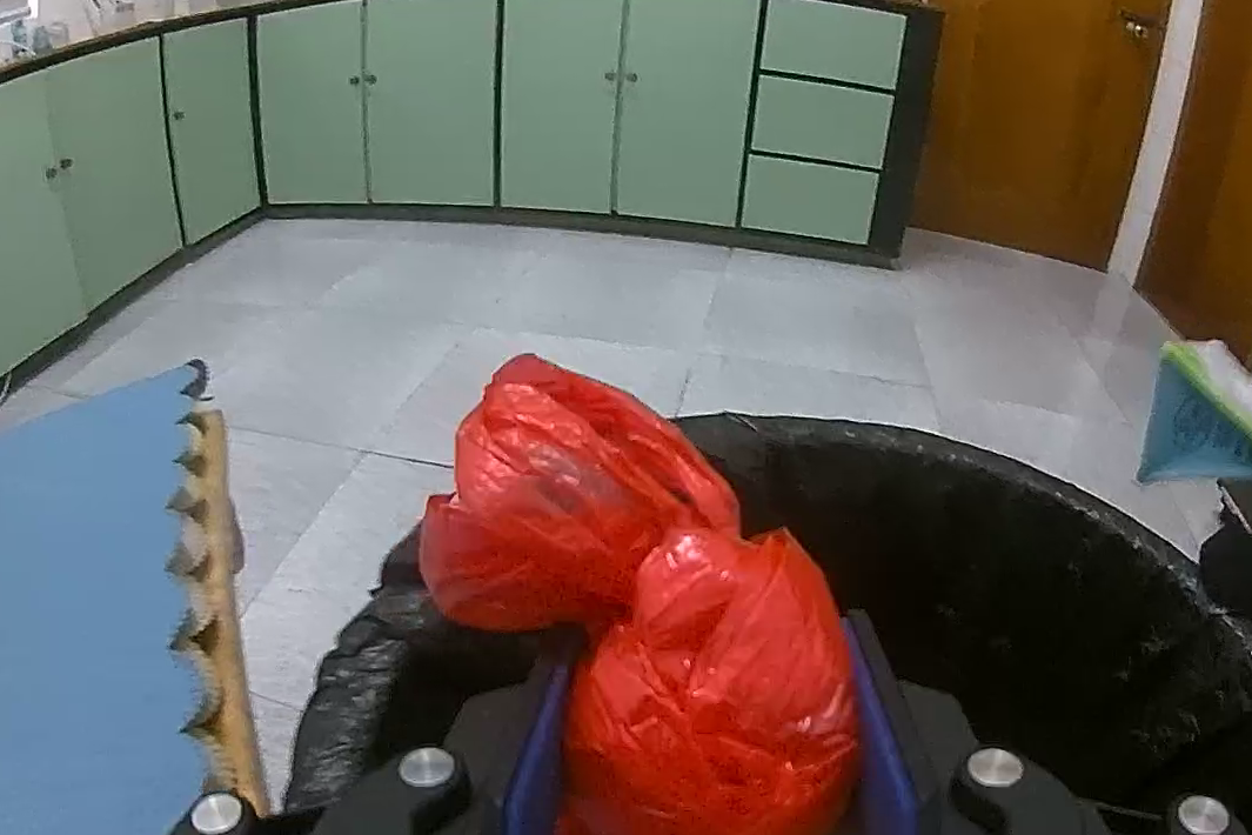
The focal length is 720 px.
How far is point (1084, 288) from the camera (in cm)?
218.0
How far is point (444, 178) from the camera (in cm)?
200.6
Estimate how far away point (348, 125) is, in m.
1.918
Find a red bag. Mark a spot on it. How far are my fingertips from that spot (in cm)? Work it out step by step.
Where the fingertips would meet: pixel (713, 645), depth ≈ 13.1 cm
Red bag: pixel (574, 480), depth ≈ 10.4 cm
Ahead = object depth − fingertip depth = 10.4 − 13.1 = -2.7 cm
Right of the fingertips ≈ -2.0 cm
Down from the fingertips ≈ -3.1 cm
Straight-line distance = √(ahead² + right² + down²) = √((-2.7)² + (-2.0)² + (-3.1)²) = 4.6 cm
